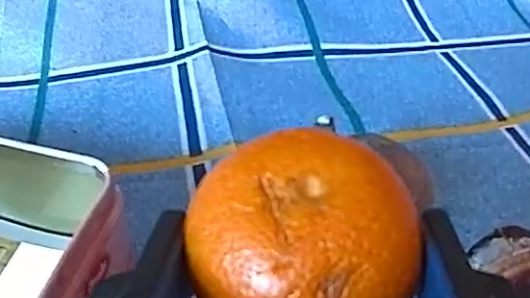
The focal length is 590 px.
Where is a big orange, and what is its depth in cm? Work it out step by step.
Position in the image: (300, 227)
Endpoints: (197, 289), (413, 202)
Size in the image = sqrt((413 - 197)^2 + (289 - 202)^2) = 233 px
True size: about 4.2 cm
Depth = focal length * true size / size in the image = 590 * 4.2 / 233 = 10.6 cm
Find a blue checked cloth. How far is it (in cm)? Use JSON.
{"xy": [151, 32], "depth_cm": 33.0}
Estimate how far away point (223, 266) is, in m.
0.096
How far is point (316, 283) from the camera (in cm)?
9.3
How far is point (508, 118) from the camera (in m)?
0.290
